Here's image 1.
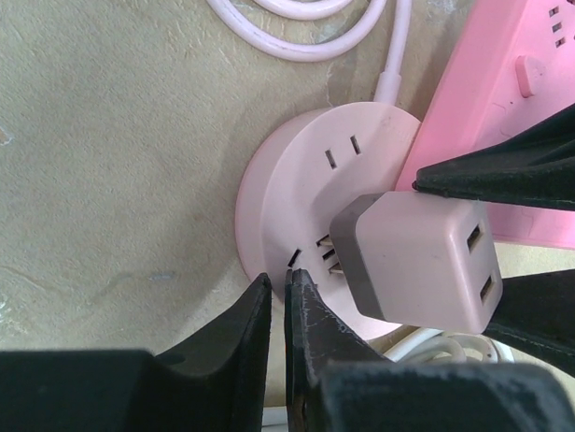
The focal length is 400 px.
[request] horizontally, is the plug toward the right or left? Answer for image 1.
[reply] right
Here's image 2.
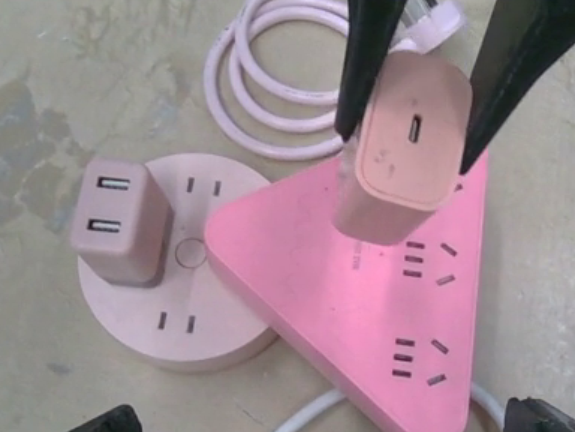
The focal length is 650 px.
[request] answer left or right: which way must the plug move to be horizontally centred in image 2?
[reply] right
